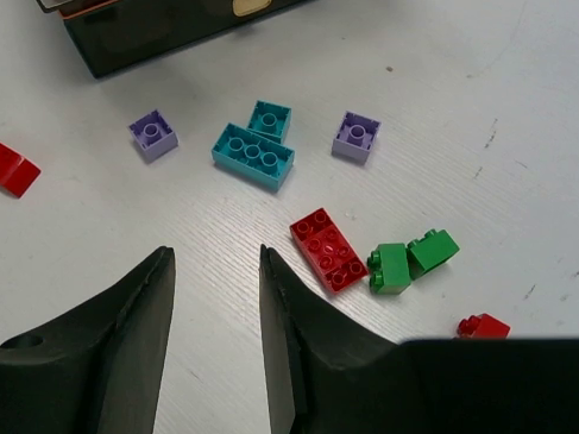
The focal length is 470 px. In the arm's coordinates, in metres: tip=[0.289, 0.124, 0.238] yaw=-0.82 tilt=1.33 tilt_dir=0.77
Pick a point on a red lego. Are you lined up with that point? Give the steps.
Red lego: pixel (337, 265)
Spot straight below the gripper: (245, 354)
Error right in the picture ≈ 0.071 m
Error up in the picture ≈ 0.063 m
Picture right, in the arm's axes = (cos(yaw), sin(yaw)) = (cos(-0.82), sin(-0.82)) = (0.682, -0.731)
Picture up, in the arm's axes = (-sin(yaw), cos(yaw)) = (0.731, 0.682)
Move = error right × picture right + error up × picture up = 0.071 × (0.682, -0.731) + 0.063 × (0.731, 0.682) = (0.094, -0.009) m
Goal = tip + move = (0.289, 0.124) + (0.094, -0.009) = (0.383, 0.115) m
Length of the move = √(0.094² + (-0.009)²) = 0.094 m
Lined up (within 0.02 m)? 0.094 ≥ 0.02, so no
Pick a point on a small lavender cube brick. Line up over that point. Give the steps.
Small lavender cube brick: pixel (155, 137)
Spot straight below the gripper: (245, 354)
Error right in the picture ≈ -0.078 m
Error up in the picture ≈ 0.180 m
Picture right, in the arm's axes = (cos(yaw), sin(yaw)) = (cos(-0.82), sin(-0.82)) = (0.682, -0.731)
Picture up, in the arm's axes = (-sin(yaw), cos(yaw)) = (0.731, 0.682)
Move = error right × picture right + error up × picture up = -0.078 × (0.682, -0.731) + 0.180 × (0.731, 0.682) = (0.078, 0.180) m
Goal = tip + move = (0.289, 0.124) + (0.078, 0.180) = (0.367, 0.304) m
Length of the move = √(0.078² + 0.180²) = 0.196 m
Already lined up (within 0.02 m)? 0.196 ≥ 0.02, so no
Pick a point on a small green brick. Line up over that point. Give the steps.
Small green brick: pixel (386, 262)
Spot straight below the gripper: (245, 354)
Error right in the picture ≈ 0.105 m
Error up in the picture ≈ 0.060 m
Picture right, in the arm's axes = (cos(yaw), sin(yaw)) = (cos(-0.82), sin(-0.82)) = (0.682, -0.731)
Picture up, in the arm's axes = (-sin(yaw), cos(yaw)) = (0.731, 0.682)
Move = error right × picture right + error up × picture up = 0.105 × (0.682, -0.731) + 0.060 × (0.731, 0.682) = (0.115, -0.036) m
Goal = tip + move = (0.289, 0.124) + (0.115, -0.036) = (0.404, 0.088) m
Length of the move = √(0.115² + (-0.036)²) = 0.121 m
Already lined up (within 0.02 m)? 0.121 ≥ 0.02, so no
